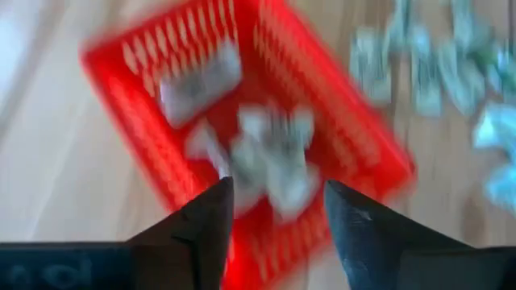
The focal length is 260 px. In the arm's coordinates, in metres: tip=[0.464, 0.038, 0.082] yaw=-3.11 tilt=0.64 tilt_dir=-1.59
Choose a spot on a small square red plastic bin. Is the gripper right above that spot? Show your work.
Small square red plastic bin: pixel (294, 76)
Where the gripper would land: (271, 204)
Offset right in the image ≈ 0.015 m
Offset up in the image ≈ 0.083 m
Image right, in the arm's axes = (cos(yaw), sin(yaw)) = (cos(-3.11), sin(-3.11)) = (-1.000, -0.032)
Image up, in the arm's axes = (-sin(yaw), cos(yaw)) = (0.032, -1.000)
Move = offset right × image right + offset up × image up = 0.015 × (-1.000, -0.032) + 0.083 × (0.032, -1.000) = (-0.012, -0.083) m
Goal = tip + move = (0.464, 0.038) + (-0.012, -0.083) = (0.452, -0.045) m
Distance to move = √((-0.012)² + (-0.083)²) = 0.084 m
Lined up (within 0.02 m)? 0.084 ≥ 0.02, so no
